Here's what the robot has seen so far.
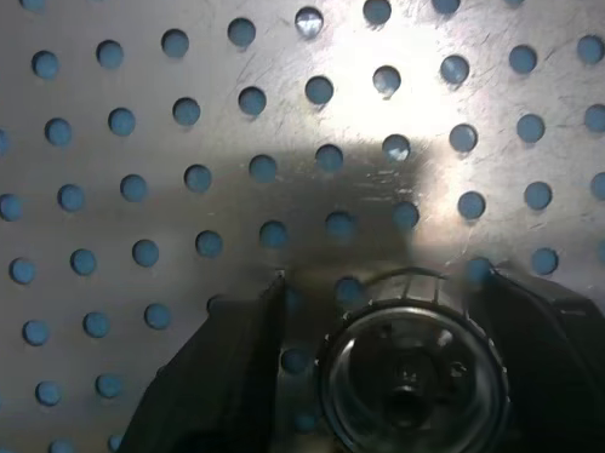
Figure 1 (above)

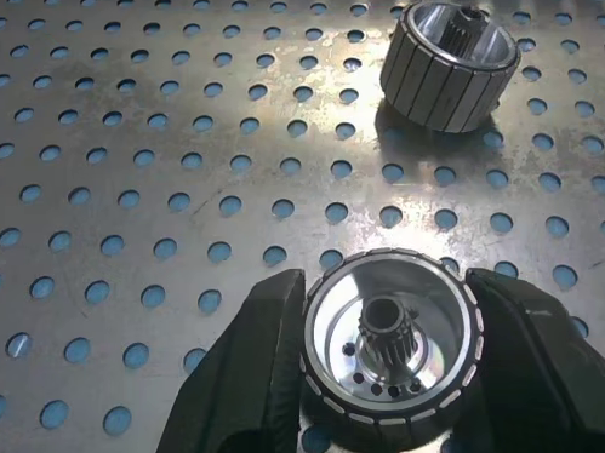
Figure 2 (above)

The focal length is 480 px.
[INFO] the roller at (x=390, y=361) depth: 0.091 m
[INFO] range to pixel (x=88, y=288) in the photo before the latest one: 0.114 m
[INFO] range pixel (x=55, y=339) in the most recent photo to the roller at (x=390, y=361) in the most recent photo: 0.081 m
